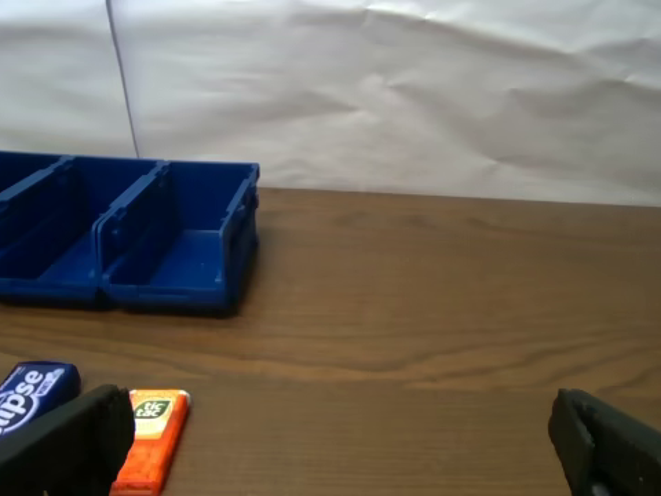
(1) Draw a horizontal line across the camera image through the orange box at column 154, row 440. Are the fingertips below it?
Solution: No.
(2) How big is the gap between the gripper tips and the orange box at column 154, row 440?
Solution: About 21.0 cm.
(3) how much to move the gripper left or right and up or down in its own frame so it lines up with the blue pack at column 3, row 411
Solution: Left by 20.2 cm; down by 13.2 cm.
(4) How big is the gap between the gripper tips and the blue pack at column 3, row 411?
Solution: About 26.5 cm.
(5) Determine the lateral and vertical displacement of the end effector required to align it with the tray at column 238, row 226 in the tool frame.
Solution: Left by 9.8 cm; down by 9.1 cm.
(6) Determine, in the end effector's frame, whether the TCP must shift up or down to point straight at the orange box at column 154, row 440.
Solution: Down.
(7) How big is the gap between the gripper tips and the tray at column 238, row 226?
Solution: About 30.9 cm.
